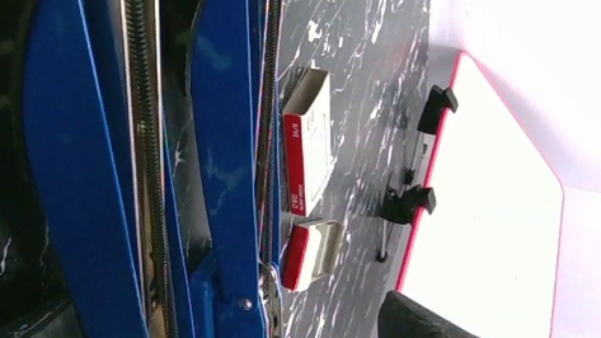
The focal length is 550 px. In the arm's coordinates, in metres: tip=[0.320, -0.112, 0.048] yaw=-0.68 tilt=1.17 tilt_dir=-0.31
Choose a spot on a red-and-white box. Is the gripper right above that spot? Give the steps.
Red-and-white box: pixel (306, 111)
Spot straight below the gripper: (115, 269)
Offset right in the picture ≈ 0.134 m
Offset up in the picture ≈ 0.011 m
Picture right, in the arm's axes = (cos(yaw), sin(yaw)) = (cos(-0.68), sin(-0.68)) = (0.778, -0.629)
Picture up, in the arm's axes = (-sin(yaw), cos(yaw)) = (0.629, 0.778)
Move = offset right * picture right + offset up * picture up = 0.134 * (0.778, -0.629) + 0.011 * (0.629, 0.778) = (0.111, -0.076) m
New position = tip + move = (0.320, -0.112) + (0.111, -0.076) = (0.431, -0.188) m
Distance to move = sqrt(0.111^2 + (-0.076)^2) = 0.135 m
Lined up (within 0.02 m)? 0.135 >= 0.02, so no
